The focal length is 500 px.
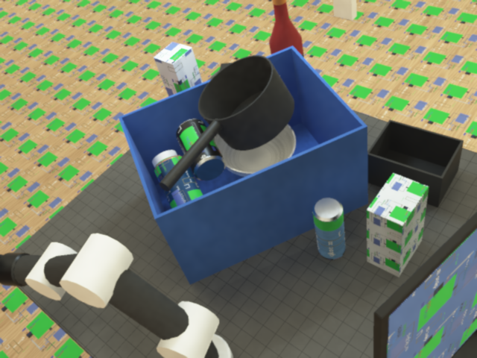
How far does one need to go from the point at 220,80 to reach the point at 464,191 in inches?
21.46

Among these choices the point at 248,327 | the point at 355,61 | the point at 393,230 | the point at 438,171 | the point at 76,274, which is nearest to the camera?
the point at 76,274

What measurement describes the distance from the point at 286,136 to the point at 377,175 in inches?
8.10

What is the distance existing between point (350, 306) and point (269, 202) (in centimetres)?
23.6

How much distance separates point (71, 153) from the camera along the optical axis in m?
2.626

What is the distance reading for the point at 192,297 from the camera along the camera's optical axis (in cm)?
97.4

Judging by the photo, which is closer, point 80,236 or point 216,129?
point 216,129

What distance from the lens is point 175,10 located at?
340.0 cm

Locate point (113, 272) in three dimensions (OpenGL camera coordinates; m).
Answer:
(-0.173, -0.129, -0.692)

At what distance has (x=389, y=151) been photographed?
1114 mm

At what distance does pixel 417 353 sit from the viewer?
0.541m

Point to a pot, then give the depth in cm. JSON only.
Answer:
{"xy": [232, 100], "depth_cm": 107.5}

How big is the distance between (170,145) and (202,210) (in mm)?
308

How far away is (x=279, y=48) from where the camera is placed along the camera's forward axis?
113.3 cm

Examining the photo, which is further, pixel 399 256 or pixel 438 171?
pixel 438 171

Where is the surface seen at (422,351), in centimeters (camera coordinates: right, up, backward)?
(20.4, -19.1, -55.4)

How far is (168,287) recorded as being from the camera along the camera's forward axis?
3.278 feet

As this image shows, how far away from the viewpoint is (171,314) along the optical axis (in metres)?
0.742
